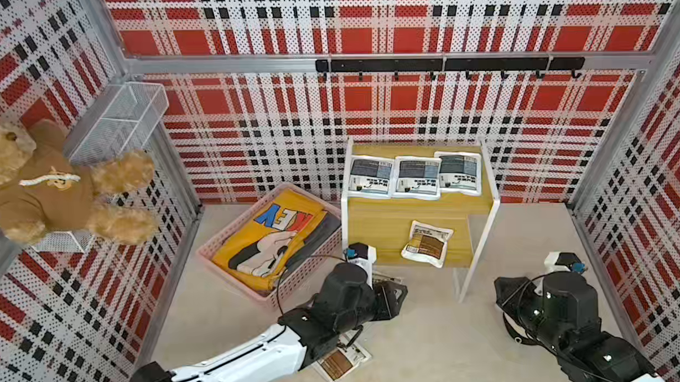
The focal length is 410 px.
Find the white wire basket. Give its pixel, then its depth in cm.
(128, 115), 90.0 cm
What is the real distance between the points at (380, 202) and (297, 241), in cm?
33.2
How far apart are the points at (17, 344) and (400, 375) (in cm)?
69.4
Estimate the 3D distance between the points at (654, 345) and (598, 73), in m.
0.658
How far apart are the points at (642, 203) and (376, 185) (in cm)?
68.7
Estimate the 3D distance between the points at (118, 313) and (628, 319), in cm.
124.0
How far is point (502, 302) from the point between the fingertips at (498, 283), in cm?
11.6
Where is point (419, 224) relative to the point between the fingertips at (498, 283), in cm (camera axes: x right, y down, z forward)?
-12.6, -12.0, 19.3
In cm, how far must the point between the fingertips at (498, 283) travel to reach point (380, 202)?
27.3
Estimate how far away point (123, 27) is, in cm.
86.9
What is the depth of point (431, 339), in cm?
96.6
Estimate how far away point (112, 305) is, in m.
0.890
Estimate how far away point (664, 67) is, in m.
0.914
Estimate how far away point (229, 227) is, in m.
1.086
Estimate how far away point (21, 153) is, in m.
0.528
